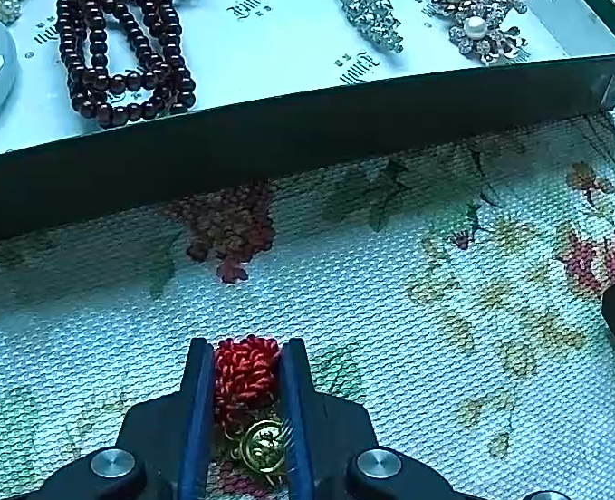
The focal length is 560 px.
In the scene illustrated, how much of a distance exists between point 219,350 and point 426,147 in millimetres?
95

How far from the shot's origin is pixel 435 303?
5.86 inches

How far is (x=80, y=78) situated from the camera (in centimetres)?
14.6

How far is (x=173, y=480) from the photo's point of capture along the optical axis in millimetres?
73

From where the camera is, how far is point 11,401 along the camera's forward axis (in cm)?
11.6

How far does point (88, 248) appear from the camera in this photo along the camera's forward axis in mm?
139

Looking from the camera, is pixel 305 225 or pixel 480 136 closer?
pixel 305 225

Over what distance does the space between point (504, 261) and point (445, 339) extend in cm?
3.4

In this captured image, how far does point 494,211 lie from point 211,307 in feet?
0.300

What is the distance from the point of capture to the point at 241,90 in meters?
0.171

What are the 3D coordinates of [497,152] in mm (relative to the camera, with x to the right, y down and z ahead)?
(65, -32, 180)

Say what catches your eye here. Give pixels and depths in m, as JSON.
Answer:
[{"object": "pearl-and-gold brooch", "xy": [478, 16], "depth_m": 0.196}, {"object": "tray", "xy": [157, 166], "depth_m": 0.132}, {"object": "red knotted charm", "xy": [245, 374], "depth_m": 0.117}, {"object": "sparkly silver brooch", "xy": [368, 11], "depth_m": 0.192}, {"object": "flowery cloth", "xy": [475, 269], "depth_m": 0.156}, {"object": "little gold pendant", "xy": [263, 443], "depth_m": 0.117}]

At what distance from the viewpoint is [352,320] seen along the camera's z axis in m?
0.143

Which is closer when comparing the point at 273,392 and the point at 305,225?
the point at 273,392

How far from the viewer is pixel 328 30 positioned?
19.3cm

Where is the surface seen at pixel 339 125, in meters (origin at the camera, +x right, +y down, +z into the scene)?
(0.009, -0.033, 0.145)

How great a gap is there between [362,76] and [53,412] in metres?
0.141

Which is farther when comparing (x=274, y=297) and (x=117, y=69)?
(x=117, y=69)
